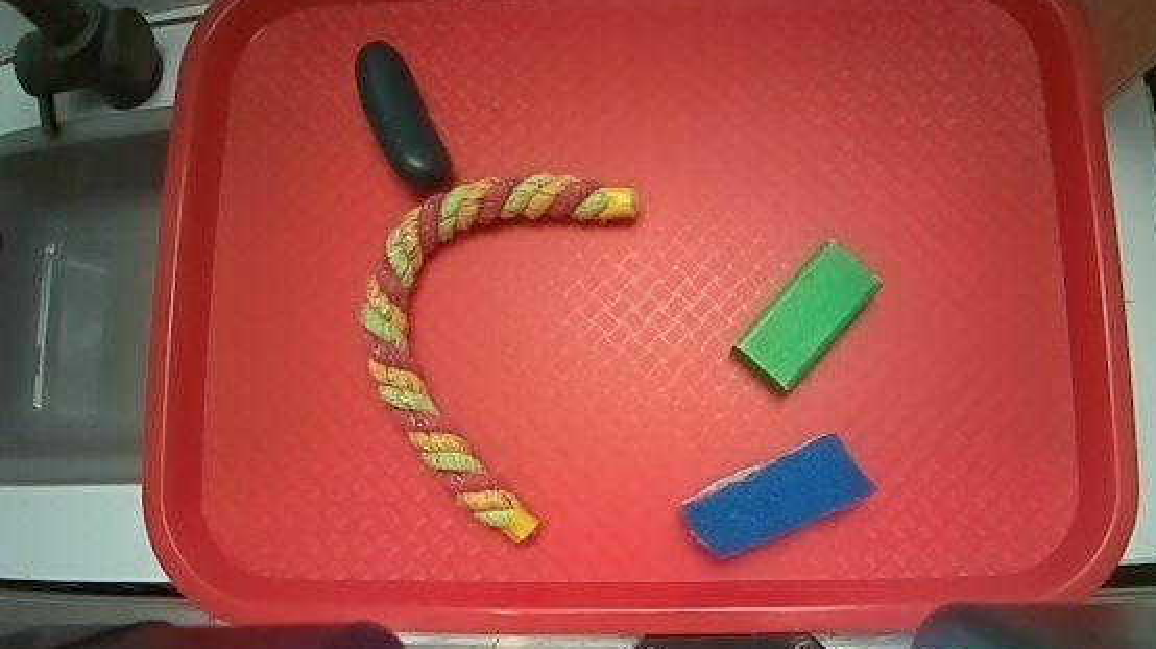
<question>How far away does the glossy dark green plastic pickle sit from the point where this was shot in meters? Answer in a sentence.</question>
<answer>The glossy dark green plastic pickle is at a depth of 0.293 m.</answer>
<question>Could you work out the distance between the red plastic tray near (647,602) and the glossy dark green plastic pickle near (403,111) in meters? Answer in a sentence.</question>
<answer>The distance from the red plastic tray to the glossy dark green plastic pickle is 0.233 m.</answer>
<question>I need the width of the glossy dark green plastic pickle. I need it in meters. Answer in a sentence.</question>
<answer>The width across the glossy dark green plastic pickle works out to 0.025 m.</answer>
